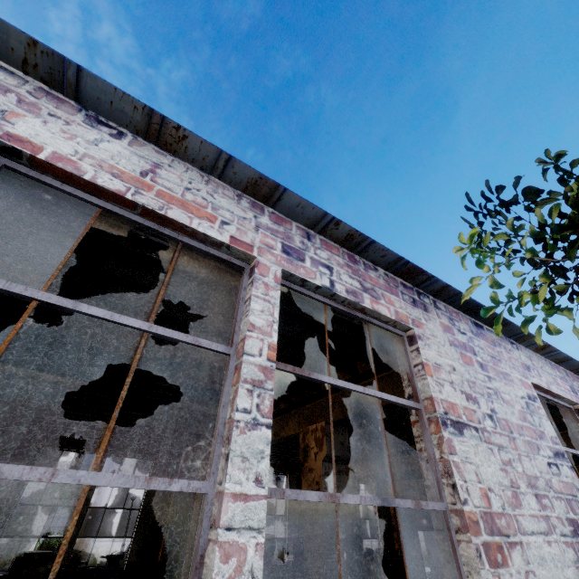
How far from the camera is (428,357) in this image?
121 inches

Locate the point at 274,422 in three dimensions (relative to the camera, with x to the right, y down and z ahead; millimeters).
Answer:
(-353, 3137, 6852)

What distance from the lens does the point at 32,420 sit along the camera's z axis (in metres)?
8.56

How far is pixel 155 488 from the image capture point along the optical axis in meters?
1.37

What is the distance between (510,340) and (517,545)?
3199 mm

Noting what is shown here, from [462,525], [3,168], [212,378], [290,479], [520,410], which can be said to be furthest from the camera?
[290,479]

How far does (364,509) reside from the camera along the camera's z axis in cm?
2614

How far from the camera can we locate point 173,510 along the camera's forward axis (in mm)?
10734

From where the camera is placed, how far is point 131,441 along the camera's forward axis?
10.5 m

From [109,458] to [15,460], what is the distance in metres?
20.0

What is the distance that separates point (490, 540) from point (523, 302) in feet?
6.13

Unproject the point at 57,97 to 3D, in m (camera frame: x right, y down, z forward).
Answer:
(-1.69, -1.40, 2.11)

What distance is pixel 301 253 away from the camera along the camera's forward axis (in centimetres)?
278

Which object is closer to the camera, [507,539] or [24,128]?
[24,128]

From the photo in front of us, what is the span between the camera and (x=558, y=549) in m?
2.61

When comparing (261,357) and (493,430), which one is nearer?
(261,357)

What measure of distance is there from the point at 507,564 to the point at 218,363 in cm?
400

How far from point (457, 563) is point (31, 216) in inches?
181

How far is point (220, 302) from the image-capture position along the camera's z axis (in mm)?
3561

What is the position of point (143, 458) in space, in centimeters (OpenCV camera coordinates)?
(-572, 661, 1134)

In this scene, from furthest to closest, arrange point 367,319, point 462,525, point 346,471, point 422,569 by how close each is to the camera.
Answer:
1. point 422,569
2. point 346,471
3. point 367,319
4. point 462,525

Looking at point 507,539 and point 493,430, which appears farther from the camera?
point 493,430

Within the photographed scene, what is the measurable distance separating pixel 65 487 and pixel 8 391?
173ft
